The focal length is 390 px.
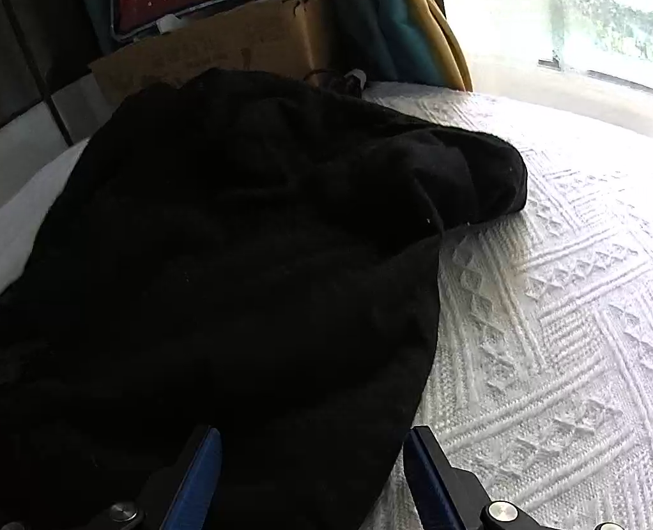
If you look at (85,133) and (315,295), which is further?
(85,133)

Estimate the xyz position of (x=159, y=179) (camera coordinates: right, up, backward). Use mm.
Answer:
(-83, 46, -185)

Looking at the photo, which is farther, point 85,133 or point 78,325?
point 85,133

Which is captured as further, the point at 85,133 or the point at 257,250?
the point at 85,133

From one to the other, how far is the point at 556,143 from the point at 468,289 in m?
0.204

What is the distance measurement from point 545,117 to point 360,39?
0.737 feet

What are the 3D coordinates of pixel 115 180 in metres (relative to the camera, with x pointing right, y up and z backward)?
(-0.107, 0.048, -0.181)

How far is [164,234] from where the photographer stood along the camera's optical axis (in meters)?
0.162

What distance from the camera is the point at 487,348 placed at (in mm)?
146

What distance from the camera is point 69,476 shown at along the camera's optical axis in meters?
0.095

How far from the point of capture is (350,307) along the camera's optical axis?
5.08 inches

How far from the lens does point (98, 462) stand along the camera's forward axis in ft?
0.328

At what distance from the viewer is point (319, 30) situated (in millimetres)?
362

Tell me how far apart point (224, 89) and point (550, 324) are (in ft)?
0.703

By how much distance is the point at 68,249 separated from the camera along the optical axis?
0.151 m

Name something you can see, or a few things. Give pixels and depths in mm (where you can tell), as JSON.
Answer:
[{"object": "white textured bedspread", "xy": [604, 345], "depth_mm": 135}, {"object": "railing", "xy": [636, 26]}]

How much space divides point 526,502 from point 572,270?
4.67 inches

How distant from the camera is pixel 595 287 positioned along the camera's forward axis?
16.0cm
